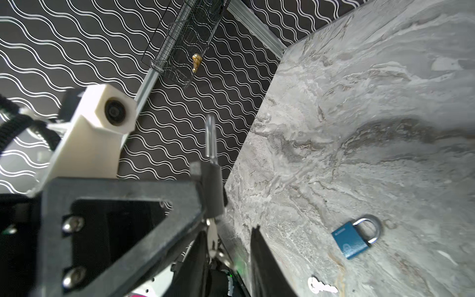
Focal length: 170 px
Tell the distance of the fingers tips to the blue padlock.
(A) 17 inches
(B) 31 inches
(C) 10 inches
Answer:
C
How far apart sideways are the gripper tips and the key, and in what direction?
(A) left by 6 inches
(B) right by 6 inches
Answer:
B
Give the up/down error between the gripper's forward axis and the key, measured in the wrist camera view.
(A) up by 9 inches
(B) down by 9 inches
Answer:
B
